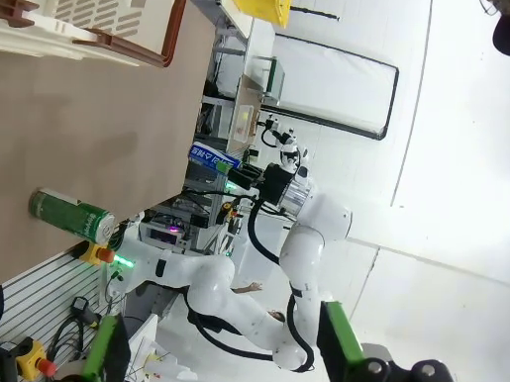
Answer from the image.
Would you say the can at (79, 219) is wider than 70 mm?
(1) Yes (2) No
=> 2
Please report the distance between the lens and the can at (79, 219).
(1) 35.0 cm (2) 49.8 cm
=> 2
